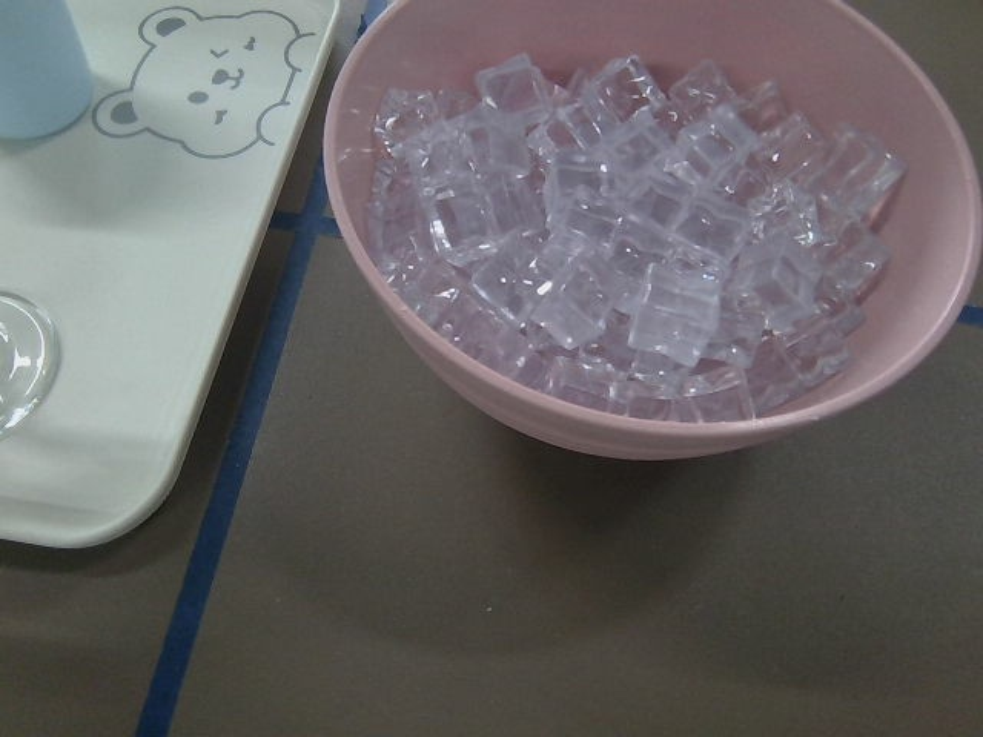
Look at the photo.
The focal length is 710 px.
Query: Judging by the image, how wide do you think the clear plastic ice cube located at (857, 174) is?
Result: 1.0 inches.
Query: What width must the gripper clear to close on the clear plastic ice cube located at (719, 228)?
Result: 0.9 inches.
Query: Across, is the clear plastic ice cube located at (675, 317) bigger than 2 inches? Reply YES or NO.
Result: NO.
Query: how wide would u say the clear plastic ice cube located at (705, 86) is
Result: 0.9 inches.
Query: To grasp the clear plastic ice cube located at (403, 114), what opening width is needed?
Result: 0.6 inches.
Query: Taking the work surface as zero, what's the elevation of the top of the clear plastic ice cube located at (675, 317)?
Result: 2.6 inches.
